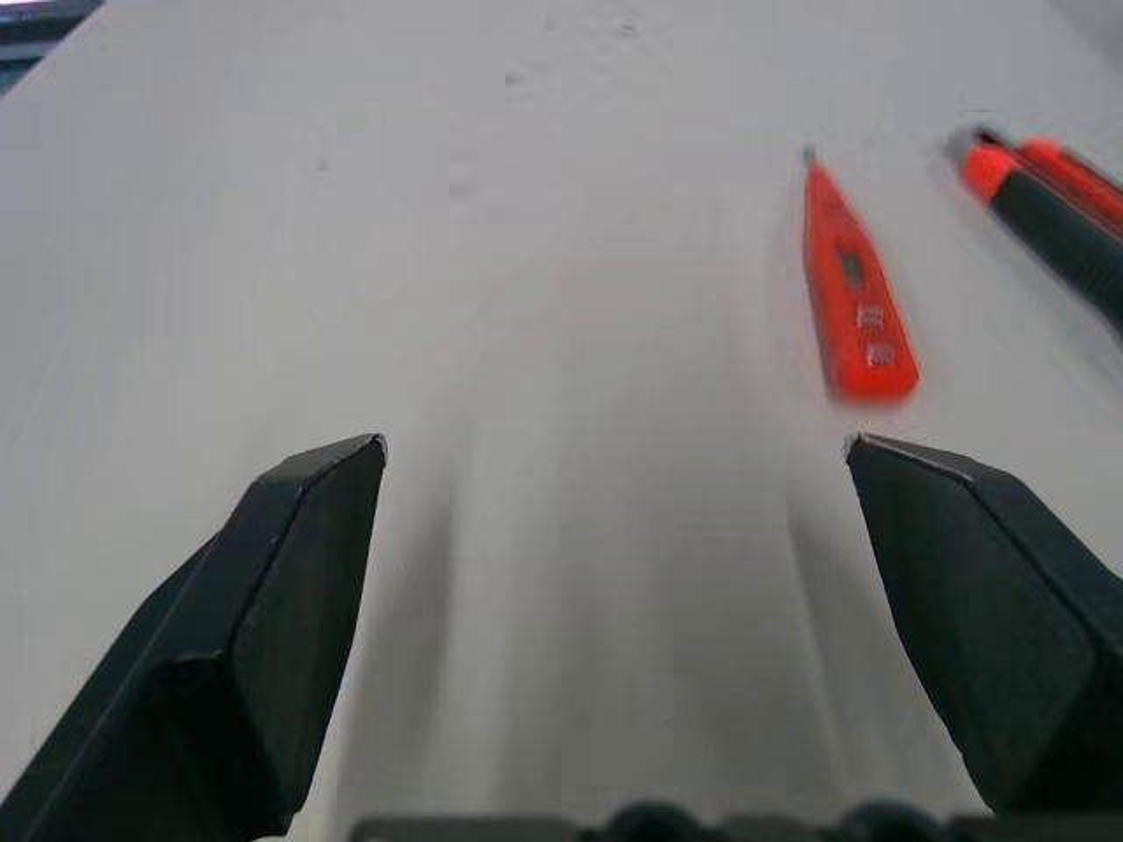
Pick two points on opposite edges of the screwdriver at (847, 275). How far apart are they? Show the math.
Actual span ≈ 1.7 cm
Edges: (812, 287), (880, 265)
Span in pixels = √((880 - 812)² + (287 - 265)²) = 71 px
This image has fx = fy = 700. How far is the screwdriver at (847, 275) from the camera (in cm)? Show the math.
Distance from the camera = focal length · actual span / span in pixels = 700 · 1.7 / 71 = 16.8 cm
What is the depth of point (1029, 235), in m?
0.19
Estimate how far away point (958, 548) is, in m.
0.07
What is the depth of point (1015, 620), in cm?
6.6
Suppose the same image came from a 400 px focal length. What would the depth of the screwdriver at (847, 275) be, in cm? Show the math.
Distance from the camera = focal length · actual span / span in pixels = 400 · 1.7 / 71 = 9.6 cm
